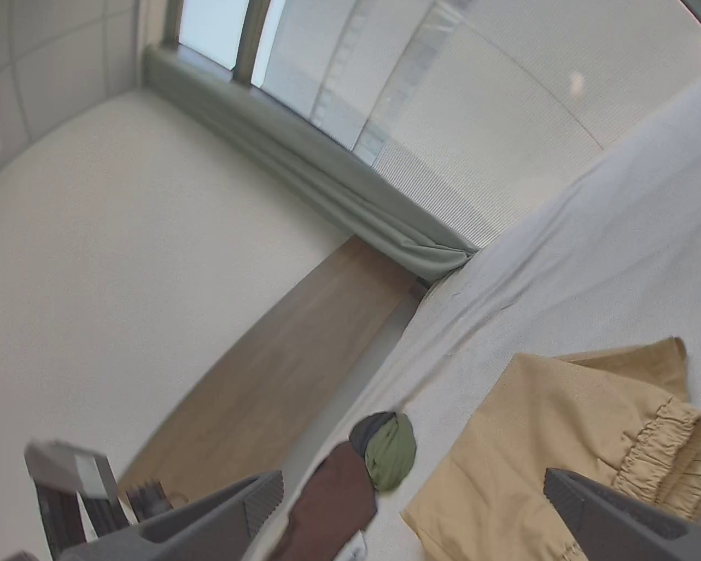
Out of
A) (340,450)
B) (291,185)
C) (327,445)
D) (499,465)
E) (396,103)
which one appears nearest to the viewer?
(499,465)

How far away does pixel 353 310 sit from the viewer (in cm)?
123.8

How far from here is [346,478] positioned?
0.444m

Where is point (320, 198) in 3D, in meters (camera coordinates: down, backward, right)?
(-0.392, -1.377, -0.150)

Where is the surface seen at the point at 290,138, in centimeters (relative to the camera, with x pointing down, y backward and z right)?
(-67.2, -131.9, -29.7)

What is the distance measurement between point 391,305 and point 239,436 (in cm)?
83.0

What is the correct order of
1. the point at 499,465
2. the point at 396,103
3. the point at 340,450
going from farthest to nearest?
the point at 396,103 > the point at 340,450 > the point at 499,465

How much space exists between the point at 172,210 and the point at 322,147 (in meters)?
0.754

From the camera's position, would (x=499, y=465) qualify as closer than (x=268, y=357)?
Yes

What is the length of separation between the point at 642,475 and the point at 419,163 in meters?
1.345

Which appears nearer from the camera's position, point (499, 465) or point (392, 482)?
point (499, 465)

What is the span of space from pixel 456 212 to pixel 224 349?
3.732ft

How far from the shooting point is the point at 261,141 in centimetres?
141.2

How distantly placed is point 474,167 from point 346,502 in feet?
4.049

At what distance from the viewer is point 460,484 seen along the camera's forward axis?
0.195 m

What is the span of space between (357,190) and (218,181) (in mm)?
748

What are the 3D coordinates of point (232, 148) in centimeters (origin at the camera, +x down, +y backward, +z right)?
(-77.5, -160.8, -70.1)

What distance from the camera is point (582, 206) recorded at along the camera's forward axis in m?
0.511

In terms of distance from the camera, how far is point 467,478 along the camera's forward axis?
0.195 m

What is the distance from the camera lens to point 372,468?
422 mm

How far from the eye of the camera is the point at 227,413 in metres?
0.883

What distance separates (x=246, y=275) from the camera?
1.224 metres
